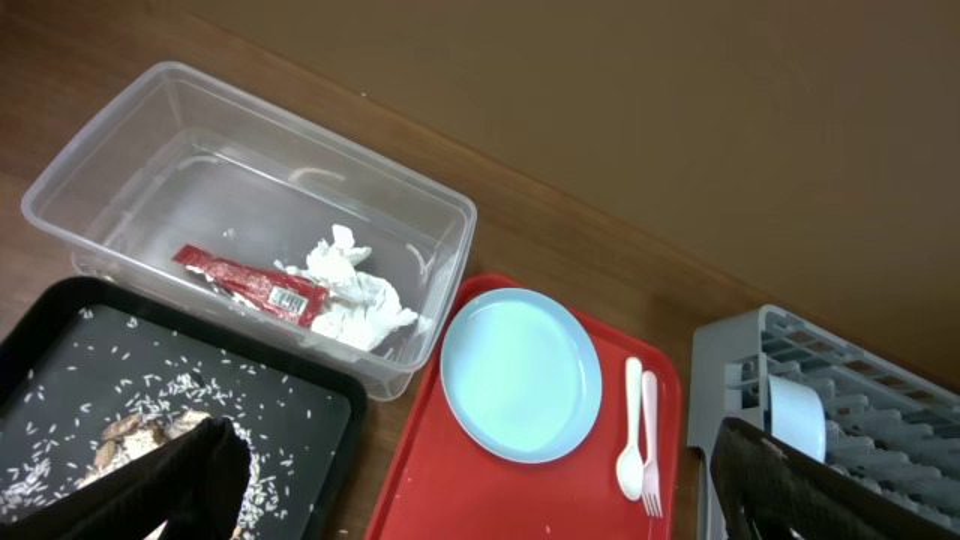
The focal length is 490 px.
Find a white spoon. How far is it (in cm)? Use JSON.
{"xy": [627, 462], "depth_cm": 51.9}
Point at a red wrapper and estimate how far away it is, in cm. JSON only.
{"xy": [281, 293], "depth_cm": 44.4}
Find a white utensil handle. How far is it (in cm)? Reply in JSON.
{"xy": [648, 374], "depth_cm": 57.9}
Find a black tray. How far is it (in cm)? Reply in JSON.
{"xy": [75, 336], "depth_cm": 40.4}
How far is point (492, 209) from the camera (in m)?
0.614
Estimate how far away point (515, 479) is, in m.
0.482
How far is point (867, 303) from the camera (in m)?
0.701
